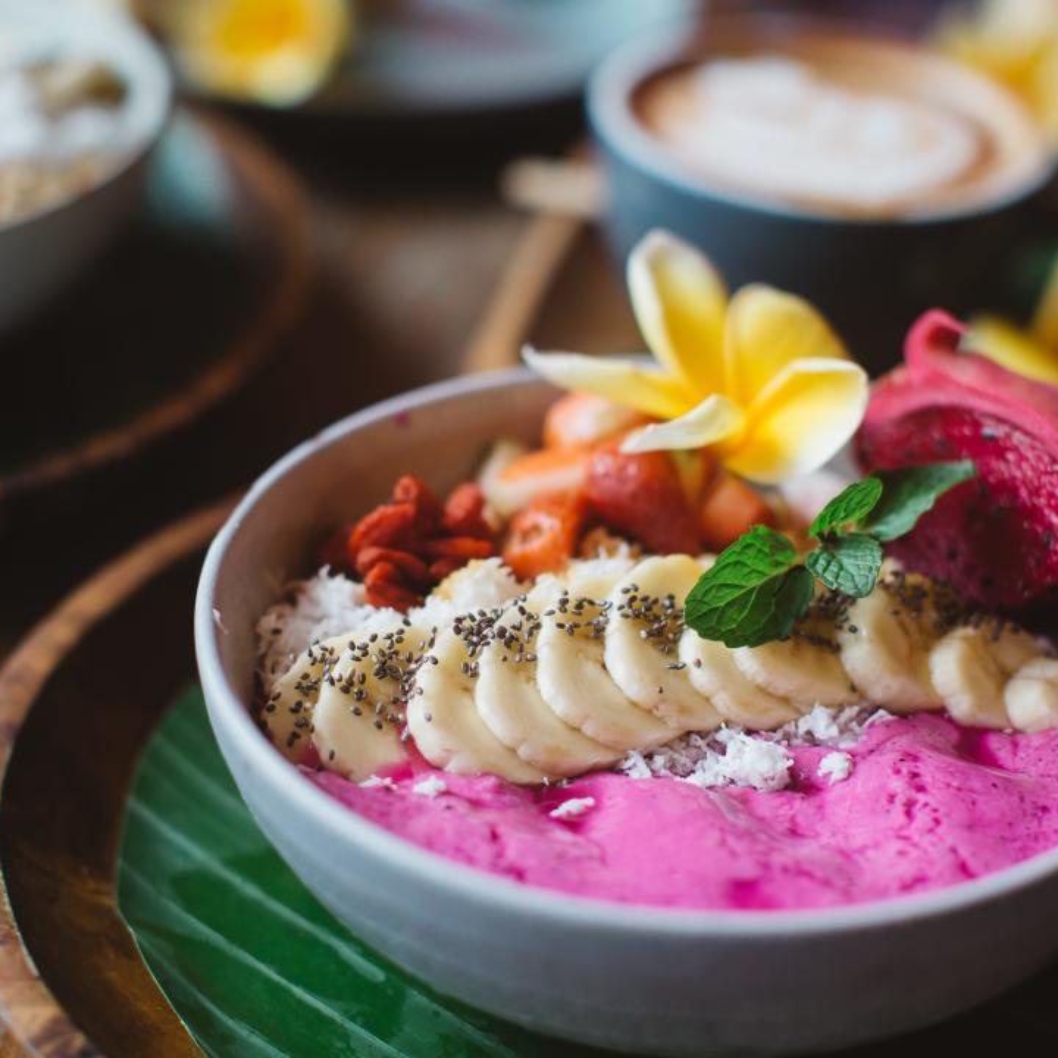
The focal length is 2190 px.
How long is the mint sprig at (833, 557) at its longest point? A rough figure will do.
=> 5 centimetres
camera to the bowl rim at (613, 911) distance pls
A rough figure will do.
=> 29 centimetres
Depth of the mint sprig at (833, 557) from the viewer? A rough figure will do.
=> 35 centimetres
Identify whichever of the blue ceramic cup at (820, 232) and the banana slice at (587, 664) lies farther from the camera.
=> The blue ceramic cup
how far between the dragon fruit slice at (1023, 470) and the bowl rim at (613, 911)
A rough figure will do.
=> 12 centimetres
